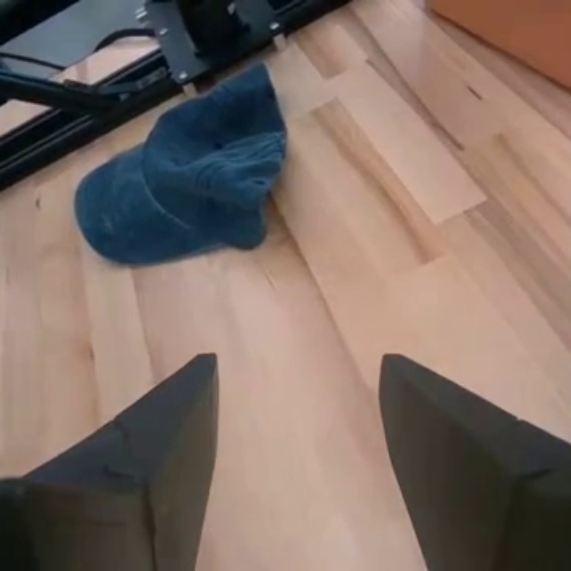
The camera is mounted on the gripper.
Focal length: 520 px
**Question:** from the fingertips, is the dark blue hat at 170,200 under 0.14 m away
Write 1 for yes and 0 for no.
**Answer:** 0

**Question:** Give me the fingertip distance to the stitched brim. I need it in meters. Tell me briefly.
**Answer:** roughly 0.347 m

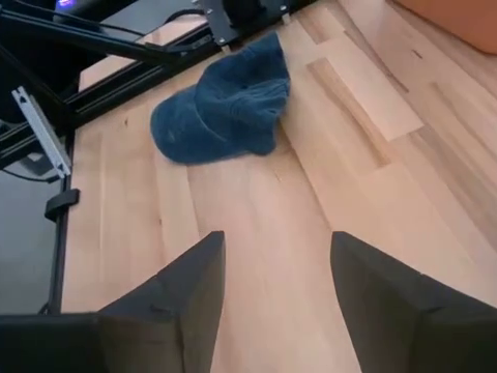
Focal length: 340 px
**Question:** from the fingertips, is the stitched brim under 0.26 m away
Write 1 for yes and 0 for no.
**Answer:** 0

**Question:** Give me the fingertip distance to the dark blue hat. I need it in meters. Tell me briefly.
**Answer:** roughly 0.321 m

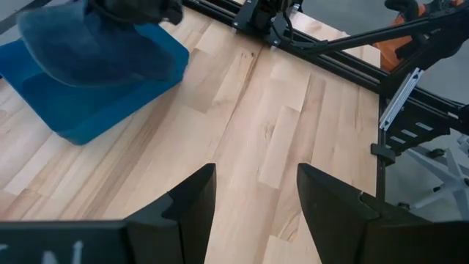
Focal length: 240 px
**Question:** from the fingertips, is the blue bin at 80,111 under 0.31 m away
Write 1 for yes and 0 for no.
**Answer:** 0

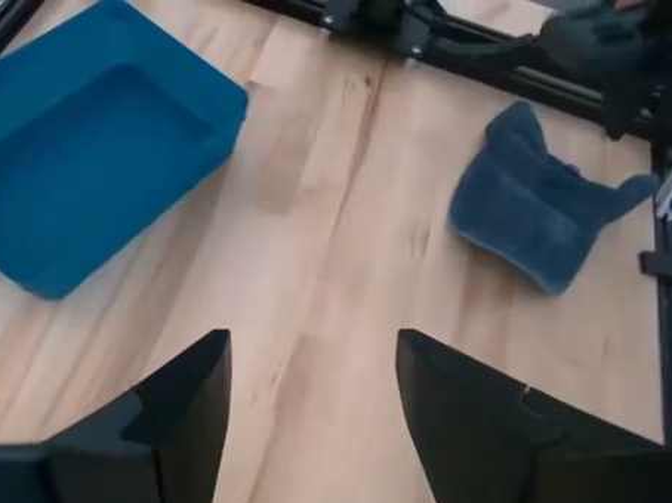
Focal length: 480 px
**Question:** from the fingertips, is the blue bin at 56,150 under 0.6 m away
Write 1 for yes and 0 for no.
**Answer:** 1

